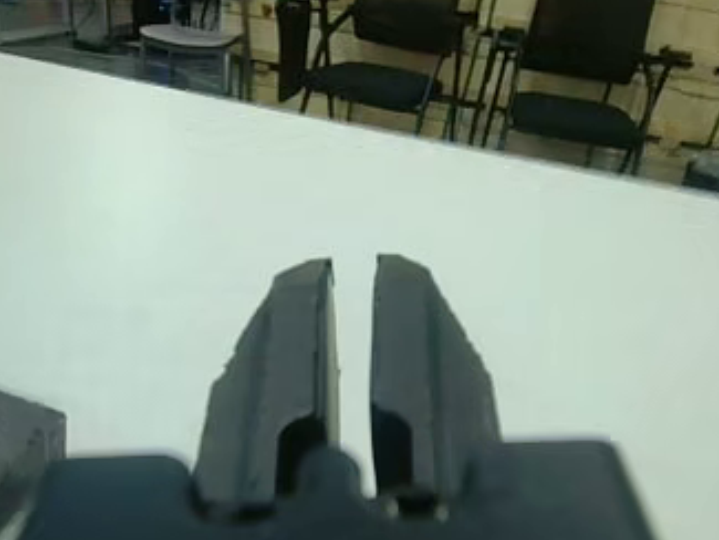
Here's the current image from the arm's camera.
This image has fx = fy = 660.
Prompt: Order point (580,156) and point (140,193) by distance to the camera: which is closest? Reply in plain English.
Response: Looks like point (140,193).

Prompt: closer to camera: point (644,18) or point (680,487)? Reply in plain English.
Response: Point (680,487), I think.

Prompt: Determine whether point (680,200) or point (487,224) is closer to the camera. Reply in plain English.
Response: That's point (487,224).

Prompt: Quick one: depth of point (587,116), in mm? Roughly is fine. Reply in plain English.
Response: It's roughly 2305 mm from the lens.

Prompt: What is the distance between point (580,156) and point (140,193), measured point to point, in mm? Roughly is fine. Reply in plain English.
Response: Best guess: 2342 mm.

